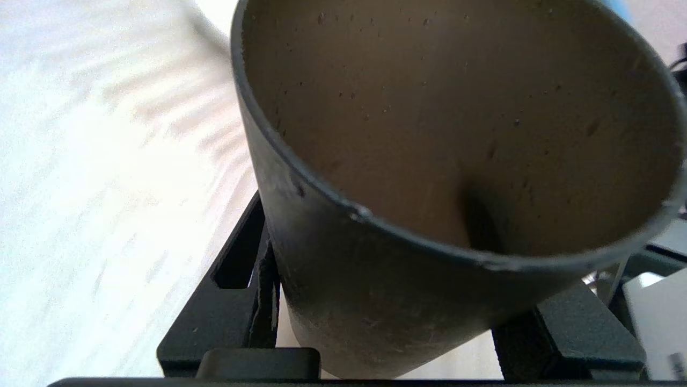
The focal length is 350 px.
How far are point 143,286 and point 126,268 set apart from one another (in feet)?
0.040

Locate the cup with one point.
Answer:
[376,301]

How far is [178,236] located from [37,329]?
0.062 metres

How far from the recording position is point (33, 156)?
7.02 inches

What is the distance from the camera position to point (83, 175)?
18.0 cm

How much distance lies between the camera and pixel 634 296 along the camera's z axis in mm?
300

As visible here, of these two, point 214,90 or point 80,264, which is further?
point 214,90

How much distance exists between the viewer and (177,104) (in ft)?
0.751

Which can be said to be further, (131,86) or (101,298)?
(131,86)

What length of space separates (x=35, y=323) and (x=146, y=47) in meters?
0.200

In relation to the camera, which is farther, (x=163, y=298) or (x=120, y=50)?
(x=120, y=50)

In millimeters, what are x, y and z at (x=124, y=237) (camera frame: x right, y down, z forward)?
(-105, 19, 166)

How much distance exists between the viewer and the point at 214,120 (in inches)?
9.02

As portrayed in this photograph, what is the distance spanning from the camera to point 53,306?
141 millimetres

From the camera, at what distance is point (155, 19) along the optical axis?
0.278 meters

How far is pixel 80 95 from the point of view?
0.211m

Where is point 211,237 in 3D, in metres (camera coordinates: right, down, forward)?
(-0.068, 0.020, 0.179)

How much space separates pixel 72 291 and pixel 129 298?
2.2 cm
